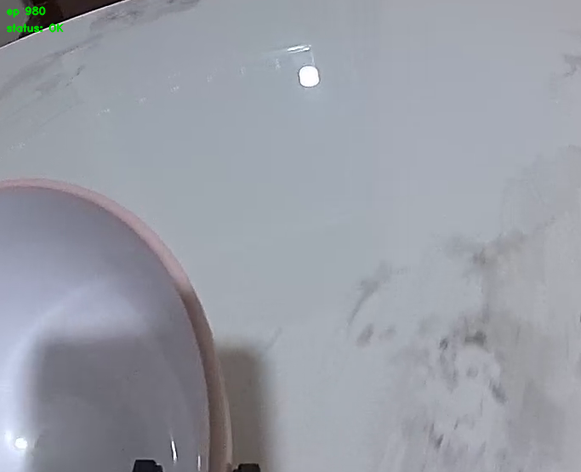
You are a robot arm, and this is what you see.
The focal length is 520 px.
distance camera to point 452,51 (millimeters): 320
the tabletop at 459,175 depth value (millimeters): 258
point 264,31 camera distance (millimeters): 353
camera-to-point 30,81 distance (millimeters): 367
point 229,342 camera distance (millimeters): 218
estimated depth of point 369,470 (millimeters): 181
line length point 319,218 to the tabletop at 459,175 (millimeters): 77
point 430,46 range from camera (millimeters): 325
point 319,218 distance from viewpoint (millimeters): 251
